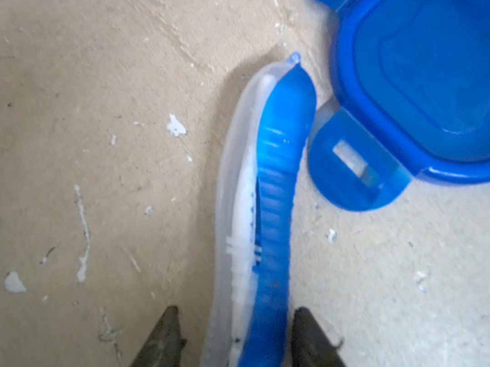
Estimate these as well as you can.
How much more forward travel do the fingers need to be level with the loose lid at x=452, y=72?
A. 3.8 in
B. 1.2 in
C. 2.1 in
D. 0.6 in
C
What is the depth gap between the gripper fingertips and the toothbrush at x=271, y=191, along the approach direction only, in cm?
1.8 cm.
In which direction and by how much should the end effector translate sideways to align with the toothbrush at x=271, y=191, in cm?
Right 1.0 cm.
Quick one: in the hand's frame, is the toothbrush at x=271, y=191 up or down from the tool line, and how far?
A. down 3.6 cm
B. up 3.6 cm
B
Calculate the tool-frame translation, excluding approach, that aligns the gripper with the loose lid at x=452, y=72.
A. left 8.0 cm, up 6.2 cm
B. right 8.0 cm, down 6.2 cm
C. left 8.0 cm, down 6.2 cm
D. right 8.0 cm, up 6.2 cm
D
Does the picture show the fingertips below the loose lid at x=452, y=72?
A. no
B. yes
B
